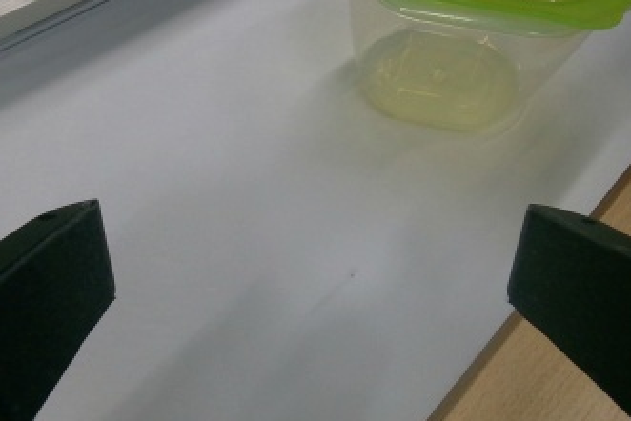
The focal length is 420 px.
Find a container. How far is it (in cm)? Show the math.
Position in the image: (458, 60)
Endpoints: (354, 50), (544, 81)
Size in pixels = sqrt((544 - 354)^2 + (81 - 50)^2) = 193 px
Actual size: about 8.9 cm
Distance = focal length * actual size / size in pixels = 420 * 8.9 / 193 = 19.4 cm
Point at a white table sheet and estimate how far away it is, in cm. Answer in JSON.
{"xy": [313, 220], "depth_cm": 15.2}
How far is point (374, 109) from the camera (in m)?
0.182
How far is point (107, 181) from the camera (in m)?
0.163
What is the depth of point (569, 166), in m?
0.164
